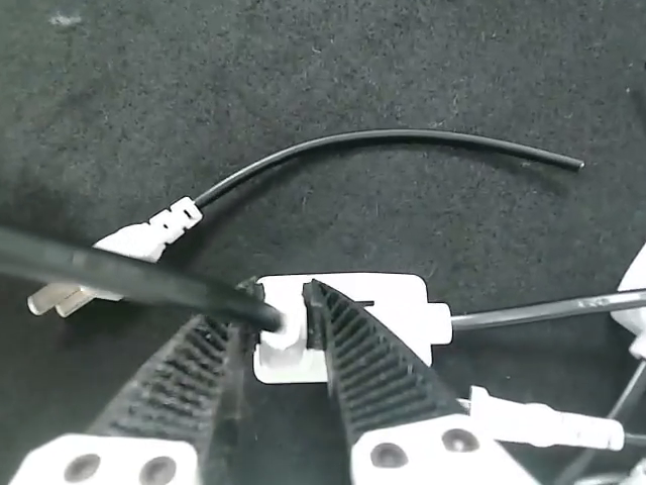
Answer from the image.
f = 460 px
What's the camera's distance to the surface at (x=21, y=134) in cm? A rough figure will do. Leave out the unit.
16
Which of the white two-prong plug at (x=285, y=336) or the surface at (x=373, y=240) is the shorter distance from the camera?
white two-prong plug at (x=285, y=336)
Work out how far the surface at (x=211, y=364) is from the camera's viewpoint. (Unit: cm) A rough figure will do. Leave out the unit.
10
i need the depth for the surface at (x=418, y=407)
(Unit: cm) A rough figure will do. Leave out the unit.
8
